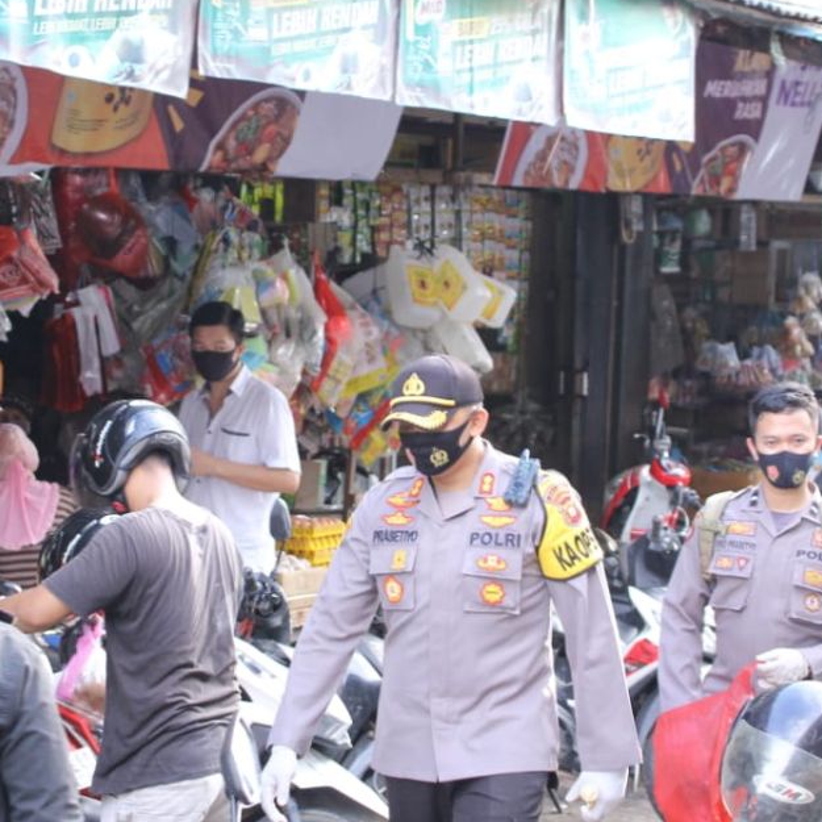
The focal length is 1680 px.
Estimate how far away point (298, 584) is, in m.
7.516
